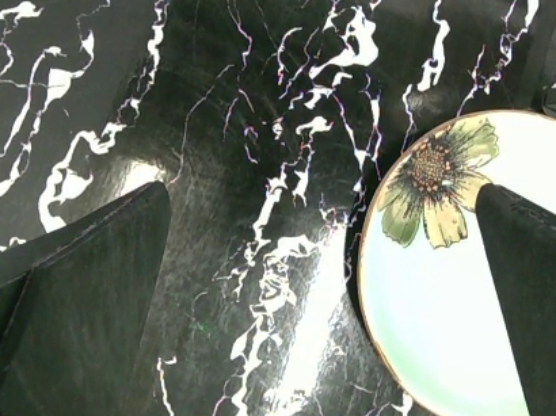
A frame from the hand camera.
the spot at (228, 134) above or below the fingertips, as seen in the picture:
above
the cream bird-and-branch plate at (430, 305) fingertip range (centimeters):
21.3
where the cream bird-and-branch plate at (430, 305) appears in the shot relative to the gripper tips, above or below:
below
